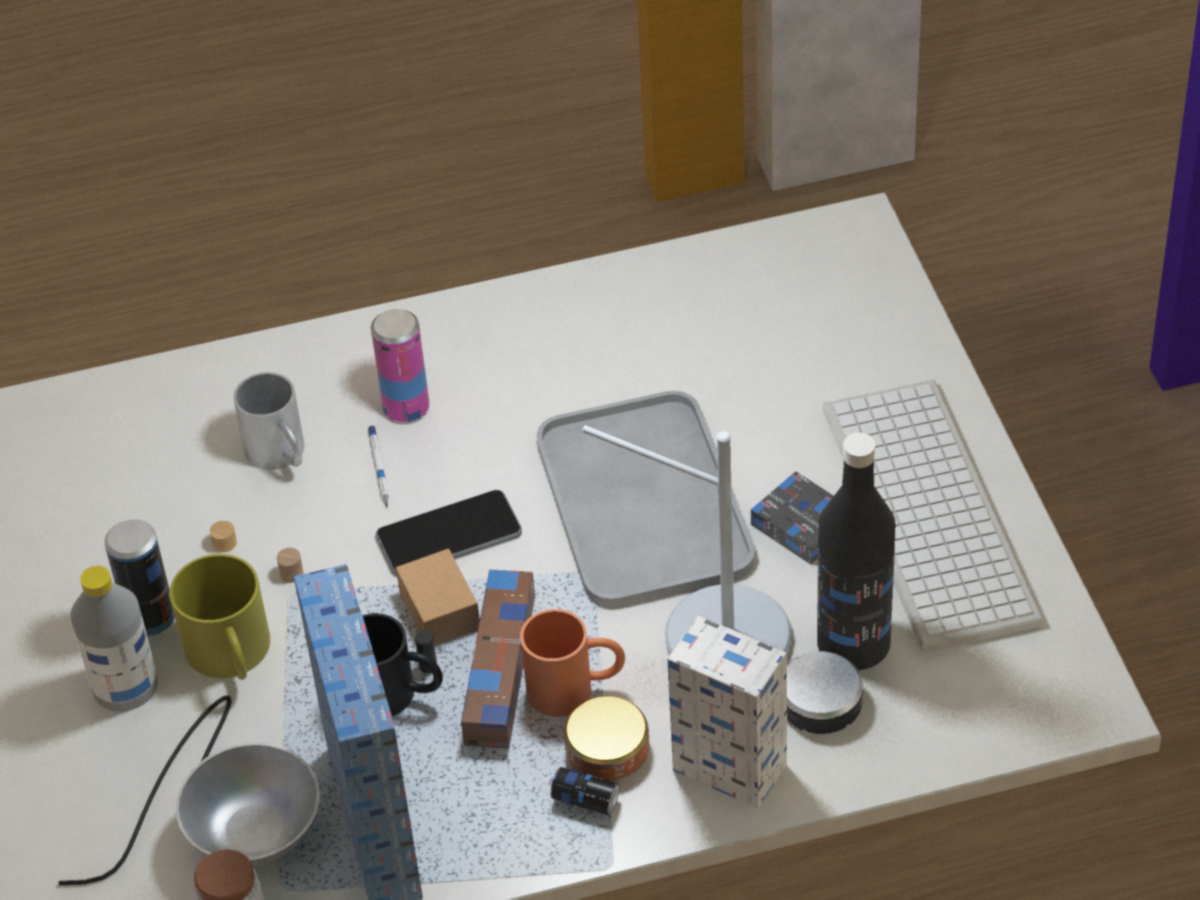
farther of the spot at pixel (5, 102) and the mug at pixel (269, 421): the spot at pixel (5, 102)
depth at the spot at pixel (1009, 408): 4.04 m
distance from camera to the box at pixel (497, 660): 2.90 m
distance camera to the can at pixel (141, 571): 2.91 m
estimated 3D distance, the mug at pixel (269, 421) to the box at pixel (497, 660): 0.40 m
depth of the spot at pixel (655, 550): 3.04 m
